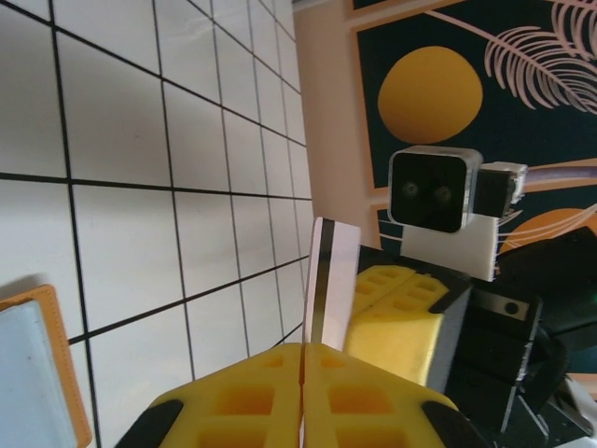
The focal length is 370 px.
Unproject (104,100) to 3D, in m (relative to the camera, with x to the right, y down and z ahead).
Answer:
(-0.140, -0.091, 0.266)

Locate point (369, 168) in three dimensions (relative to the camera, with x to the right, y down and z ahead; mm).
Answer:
(141, -111, 711)

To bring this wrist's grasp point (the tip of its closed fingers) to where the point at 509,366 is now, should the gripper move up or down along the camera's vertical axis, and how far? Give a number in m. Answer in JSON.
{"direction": "down", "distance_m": 0.032}

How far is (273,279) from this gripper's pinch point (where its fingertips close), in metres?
0.412

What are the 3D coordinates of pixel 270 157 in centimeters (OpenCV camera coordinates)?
(-3.7, -10.0, 53.7)

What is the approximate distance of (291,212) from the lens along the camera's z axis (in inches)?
23.30

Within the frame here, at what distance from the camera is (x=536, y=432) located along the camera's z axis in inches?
9.59

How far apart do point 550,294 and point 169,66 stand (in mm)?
352

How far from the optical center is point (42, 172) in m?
0.218

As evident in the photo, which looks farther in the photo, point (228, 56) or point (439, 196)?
point (228, 56)

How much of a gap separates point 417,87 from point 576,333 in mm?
553

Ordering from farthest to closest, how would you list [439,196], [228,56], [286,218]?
[286,218]
[228,56]
[439,196]

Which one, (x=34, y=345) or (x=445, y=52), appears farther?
(x=445, y=52)

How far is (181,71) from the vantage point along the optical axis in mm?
354

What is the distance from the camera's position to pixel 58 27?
23.7 cm

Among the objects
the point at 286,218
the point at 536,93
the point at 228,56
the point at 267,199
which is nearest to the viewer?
the point at 228,56

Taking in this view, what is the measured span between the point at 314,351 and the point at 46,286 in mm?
192

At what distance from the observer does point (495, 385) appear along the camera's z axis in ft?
0.570

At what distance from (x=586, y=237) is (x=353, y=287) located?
0.621ft

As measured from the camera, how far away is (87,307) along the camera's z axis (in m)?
0.236

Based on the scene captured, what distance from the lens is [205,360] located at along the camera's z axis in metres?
0.346

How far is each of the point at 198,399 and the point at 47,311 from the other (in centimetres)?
18.5

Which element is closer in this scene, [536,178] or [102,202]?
[102,202]

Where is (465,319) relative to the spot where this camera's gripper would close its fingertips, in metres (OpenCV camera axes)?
(0.085, 0.013, 0.093)

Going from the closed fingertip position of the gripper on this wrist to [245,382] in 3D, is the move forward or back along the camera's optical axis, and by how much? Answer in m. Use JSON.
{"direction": "back", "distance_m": 0.022}

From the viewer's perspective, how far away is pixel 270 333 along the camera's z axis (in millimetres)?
480
